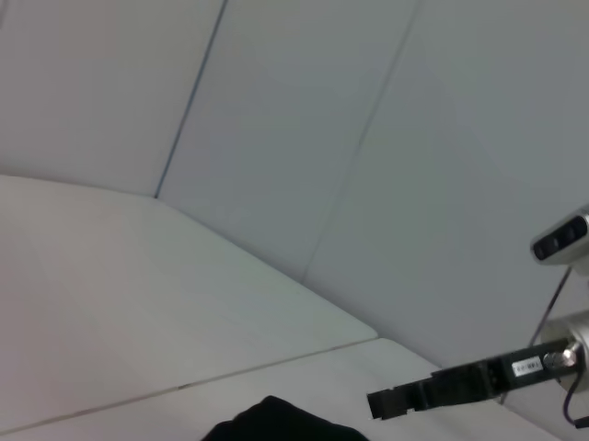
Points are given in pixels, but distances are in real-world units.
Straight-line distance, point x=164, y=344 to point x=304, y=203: 50.9 cm.
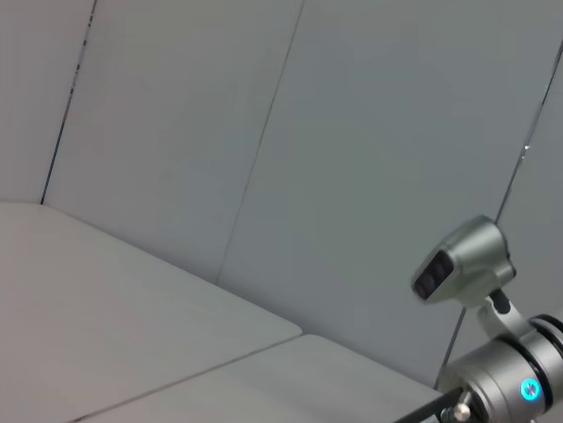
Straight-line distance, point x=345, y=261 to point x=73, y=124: 56.3 cm.
